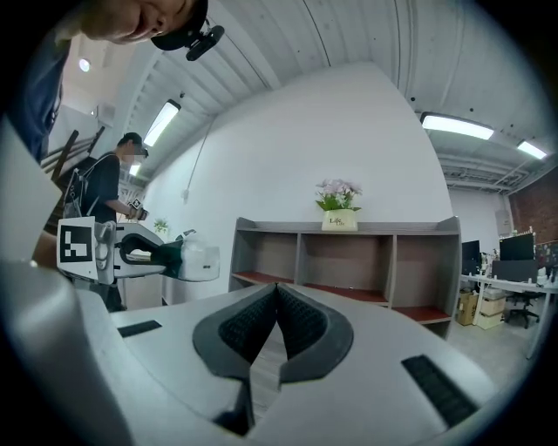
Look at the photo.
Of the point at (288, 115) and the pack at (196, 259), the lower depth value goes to the pack at (196, 259).
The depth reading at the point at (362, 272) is 417 millimeters.
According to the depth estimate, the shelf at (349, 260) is 449 millimeters from the camera.
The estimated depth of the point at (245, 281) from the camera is 568 millimeters.
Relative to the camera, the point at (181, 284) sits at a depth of 933 millimeters.
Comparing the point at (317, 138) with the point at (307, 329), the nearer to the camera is the point at (307, 329).
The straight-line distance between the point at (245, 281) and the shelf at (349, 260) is 455 millimeters.
